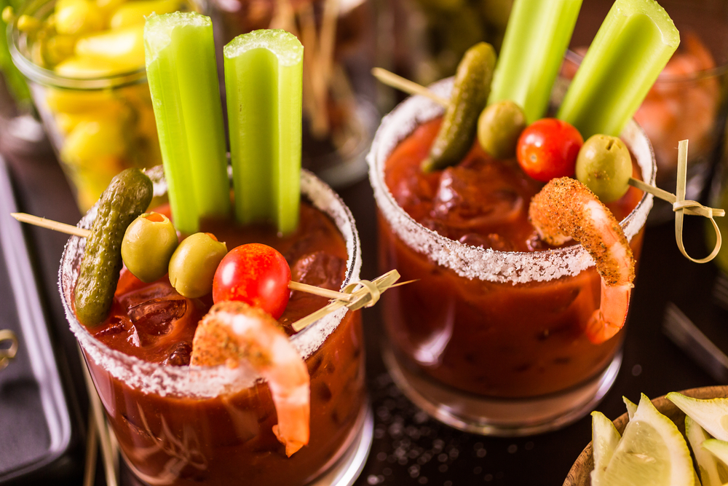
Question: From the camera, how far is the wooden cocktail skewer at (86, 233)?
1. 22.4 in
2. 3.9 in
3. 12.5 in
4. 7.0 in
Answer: 3. 12.5 in

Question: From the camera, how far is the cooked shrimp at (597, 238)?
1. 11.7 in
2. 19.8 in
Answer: 1. 11.7 in

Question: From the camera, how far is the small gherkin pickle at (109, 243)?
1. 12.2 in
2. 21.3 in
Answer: 1. 12.2 in

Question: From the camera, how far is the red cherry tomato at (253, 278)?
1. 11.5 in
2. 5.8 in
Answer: 1. 11.5 in

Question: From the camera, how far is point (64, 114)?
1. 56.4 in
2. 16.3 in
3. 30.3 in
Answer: 2. 16.3 in

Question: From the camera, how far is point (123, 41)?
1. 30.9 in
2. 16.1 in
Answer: 2. 16.1 in

